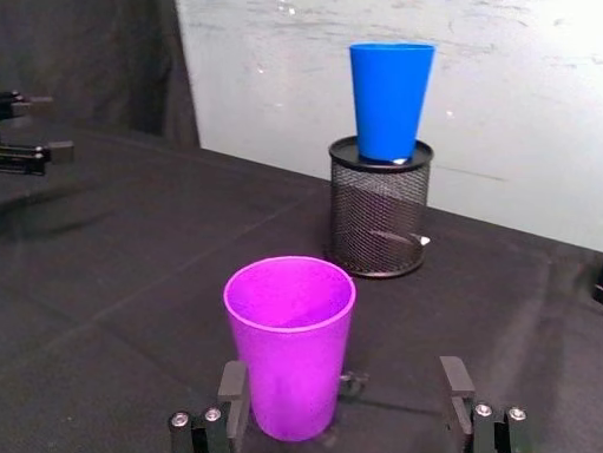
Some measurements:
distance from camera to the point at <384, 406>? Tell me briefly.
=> Approximately 267mm.
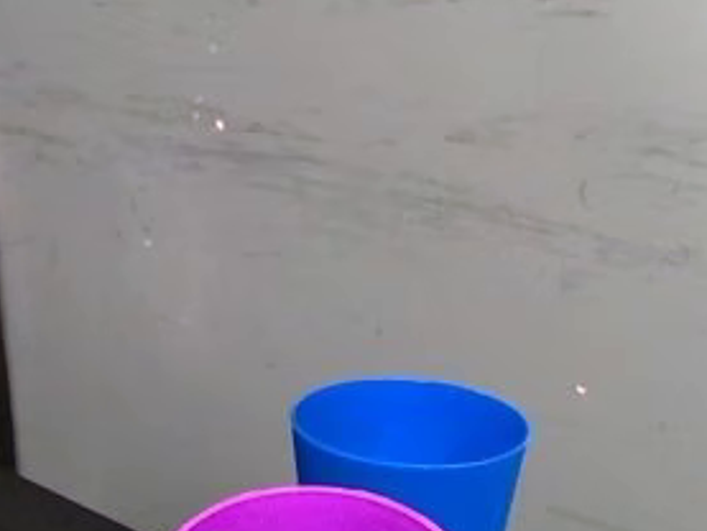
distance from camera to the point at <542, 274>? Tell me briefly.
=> Approximately 679mm.
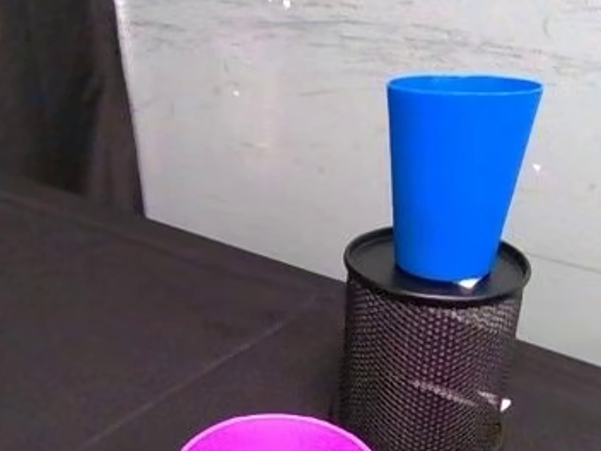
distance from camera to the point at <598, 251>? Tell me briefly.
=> Approximately 679mm.
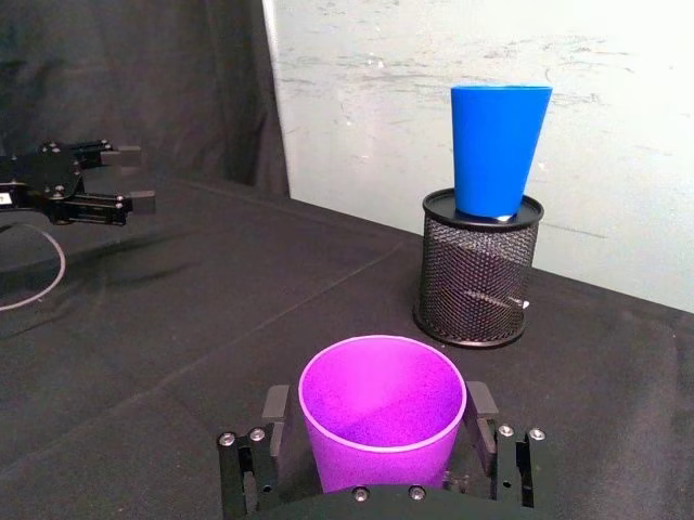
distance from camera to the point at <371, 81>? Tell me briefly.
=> Approximately 824mm.
